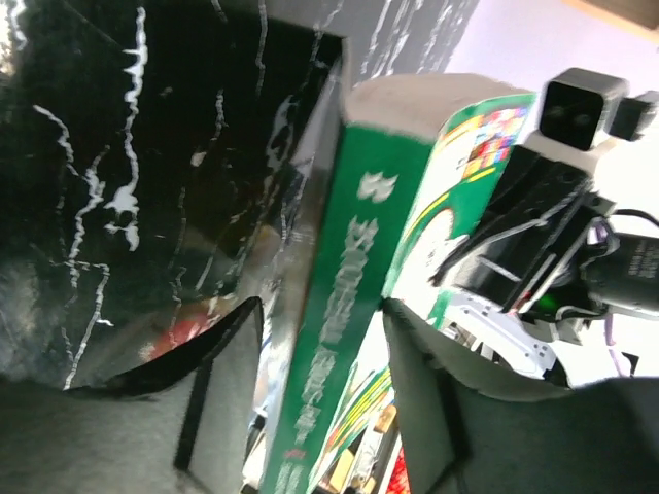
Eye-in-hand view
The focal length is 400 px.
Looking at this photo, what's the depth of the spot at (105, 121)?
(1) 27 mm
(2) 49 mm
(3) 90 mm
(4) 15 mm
3

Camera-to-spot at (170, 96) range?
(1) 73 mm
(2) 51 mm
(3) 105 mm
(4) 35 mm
3

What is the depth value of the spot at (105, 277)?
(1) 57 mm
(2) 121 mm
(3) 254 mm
2

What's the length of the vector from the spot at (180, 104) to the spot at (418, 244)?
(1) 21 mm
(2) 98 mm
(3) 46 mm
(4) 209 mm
2

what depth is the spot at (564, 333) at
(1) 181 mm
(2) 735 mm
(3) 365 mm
3

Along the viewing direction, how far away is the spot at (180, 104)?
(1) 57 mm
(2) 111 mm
2

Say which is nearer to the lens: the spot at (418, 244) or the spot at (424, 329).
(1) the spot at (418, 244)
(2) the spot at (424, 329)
2

